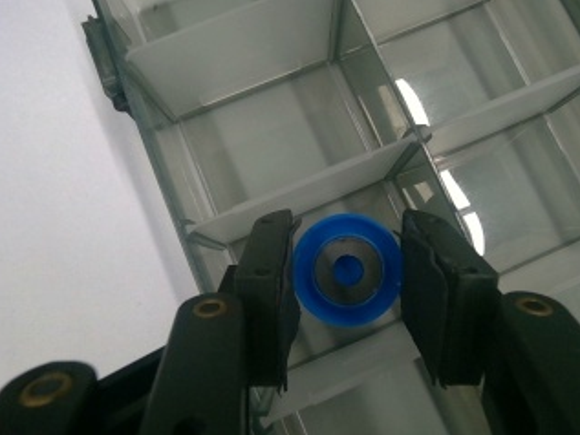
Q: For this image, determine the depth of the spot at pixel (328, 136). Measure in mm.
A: about 141 millimeters
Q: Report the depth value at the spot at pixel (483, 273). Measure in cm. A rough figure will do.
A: about 7 centimeters
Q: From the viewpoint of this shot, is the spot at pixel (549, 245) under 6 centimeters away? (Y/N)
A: N
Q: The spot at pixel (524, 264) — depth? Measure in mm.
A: about 132 millimeters
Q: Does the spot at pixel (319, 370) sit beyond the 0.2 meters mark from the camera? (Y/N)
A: N
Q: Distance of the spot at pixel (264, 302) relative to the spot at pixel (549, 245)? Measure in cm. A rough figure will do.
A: about 12 centimeters
